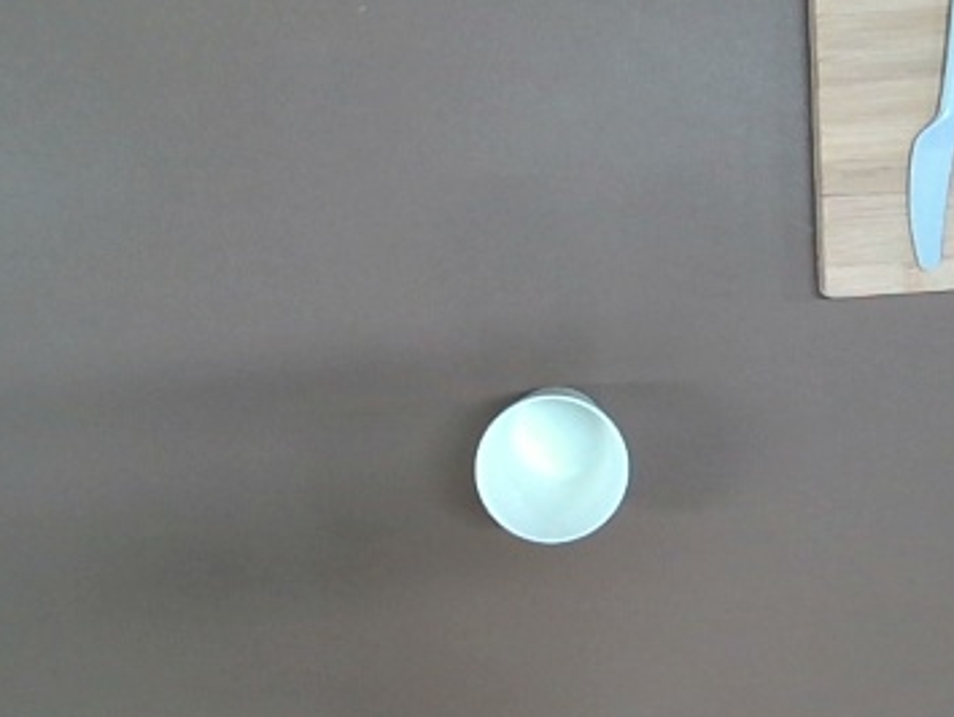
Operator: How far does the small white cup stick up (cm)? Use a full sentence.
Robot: In this pose, the height of the small white cup is 7.1 centimetres.
